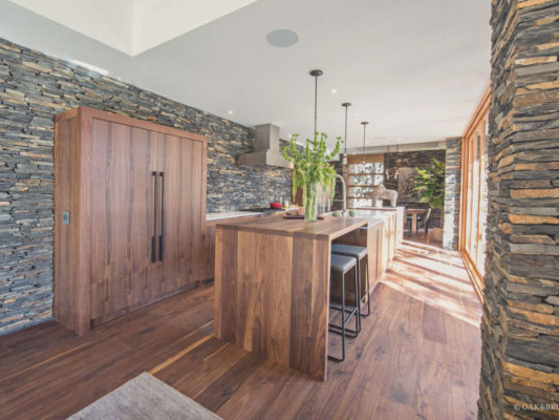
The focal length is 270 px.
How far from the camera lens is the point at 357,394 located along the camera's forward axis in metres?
1.65

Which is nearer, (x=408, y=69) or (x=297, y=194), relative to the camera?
(x=408, y=69)

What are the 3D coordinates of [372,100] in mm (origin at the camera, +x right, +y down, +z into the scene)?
(1298, -1531, 3819)

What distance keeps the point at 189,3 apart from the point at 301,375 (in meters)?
2.93

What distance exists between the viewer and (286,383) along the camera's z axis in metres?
1.72

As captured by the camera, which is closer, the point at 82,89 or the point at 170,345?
the point at 170,345

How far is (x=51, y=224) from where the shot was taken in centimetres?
249

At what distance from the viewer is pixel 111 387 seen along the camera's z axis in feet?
5.37

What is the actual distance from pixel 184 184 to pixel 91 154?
3.30 feet

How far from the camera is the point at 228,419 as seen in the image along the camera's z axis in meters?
1.44

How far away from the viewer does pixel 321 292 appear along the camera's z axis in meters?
1.75

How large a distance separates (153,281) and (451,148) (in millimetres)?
6420

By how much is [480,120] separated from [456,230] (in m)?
2.71

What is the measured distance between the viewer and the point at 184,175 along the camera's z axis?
10.2 feet

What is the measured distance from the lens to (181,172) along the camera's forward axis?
10.1 feet

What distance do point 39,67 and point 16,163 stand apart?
0.92m

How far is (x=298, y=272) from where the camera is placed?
1.82 m

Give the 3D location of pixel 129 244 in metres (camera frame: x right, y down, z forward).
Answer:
(-1.46, 0.33, 2.58)

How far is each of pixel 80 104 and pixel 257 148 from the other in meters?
3.06

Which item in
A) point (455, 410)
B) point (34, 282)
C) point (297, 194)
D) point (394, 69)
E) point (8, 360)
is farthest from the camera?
point (297, 194)

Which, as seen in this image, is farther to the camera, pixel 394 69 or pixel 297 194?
pixel 297 194

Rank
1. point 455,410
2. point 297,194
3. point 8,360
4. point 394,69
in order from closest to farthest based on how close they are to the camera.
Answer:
point 455,410 → point 8,360 → point 394,69 → point 297,194

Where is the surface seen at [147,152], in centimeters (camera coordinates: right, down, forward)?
(-134, -58, 269)
